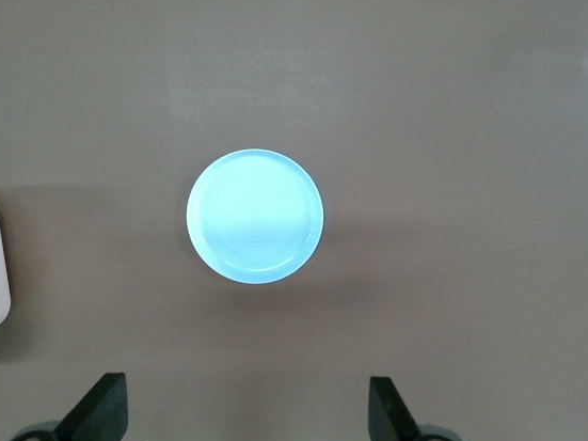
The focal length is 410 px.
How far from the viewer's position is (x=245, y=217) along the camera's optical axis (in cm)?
57.1

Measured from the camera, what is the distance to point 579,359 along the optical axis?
0.645m

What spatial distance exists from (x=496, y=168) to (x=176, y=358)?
53.6 centimetres

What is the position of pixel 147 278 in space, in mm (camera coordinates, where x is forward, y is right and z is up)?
(581, -210, -83)

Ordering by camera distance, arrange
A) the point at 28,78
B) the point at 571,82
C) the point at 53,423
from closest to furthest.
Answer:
1. the point at 28,78
2. the point at 571,82
3. the point at 53,423

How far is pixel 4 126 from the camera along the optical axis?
1.754 feet

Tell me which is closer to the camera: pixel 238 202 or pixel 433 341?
pixel 238 202

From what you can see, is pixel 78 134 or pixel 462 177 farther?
pixel 462 177

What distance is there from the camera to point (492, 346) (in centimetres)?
63.2

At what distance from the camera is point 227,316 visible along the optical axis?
0.598m

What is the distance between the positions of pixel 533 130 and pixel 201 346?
561mm

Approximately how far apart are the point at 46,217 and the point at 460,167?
1.898ft

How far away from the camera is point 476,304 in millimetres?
619

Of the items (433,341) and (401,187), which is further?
(433,341)

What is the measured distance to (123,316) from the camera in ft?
1.929

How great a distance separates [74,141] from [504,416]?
2.507 ft

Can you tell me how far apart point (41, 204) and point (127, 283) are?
0.159 m

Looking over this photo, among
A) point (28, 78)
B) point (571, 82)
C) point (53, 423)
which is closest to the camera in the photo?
point (28, 78)

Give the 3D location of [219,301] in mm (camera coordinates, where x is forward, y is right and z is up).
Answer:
(593, -109, -118)

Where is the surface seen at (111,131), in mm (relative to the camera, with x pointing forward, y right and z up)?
(545, -244, 118)

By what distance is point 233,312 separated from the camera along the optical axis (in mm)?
597

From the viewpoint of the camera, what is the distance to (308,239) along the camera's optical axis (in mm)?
573

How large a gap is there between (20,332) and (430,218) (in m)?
0.618
